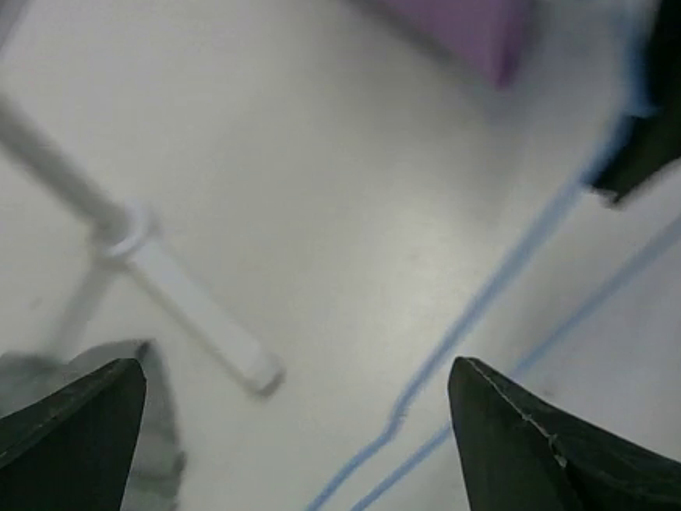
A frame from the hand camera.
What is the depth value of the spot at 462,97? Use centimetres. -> Looks like 53.1 centimetres.
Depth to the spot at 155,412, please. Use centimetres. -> Looks like 45.9 centimetres.
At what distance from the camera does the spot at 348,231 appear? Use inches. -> The camera is 19.9 inches from the spot at 348,231.
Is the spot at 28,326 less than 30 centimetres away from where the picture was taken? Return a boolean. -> false
